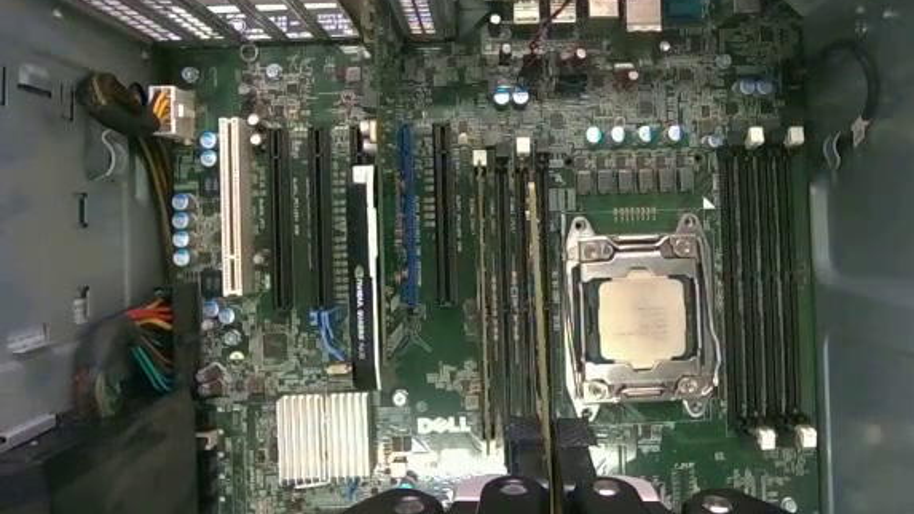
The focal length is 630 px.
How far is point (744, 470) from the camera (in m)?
0.320
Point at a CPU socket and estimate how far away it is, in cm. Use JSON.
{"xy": [640, 331], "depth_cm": 31.3}
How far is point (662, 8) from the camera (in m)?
0.316
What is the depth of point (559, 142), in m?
0.322
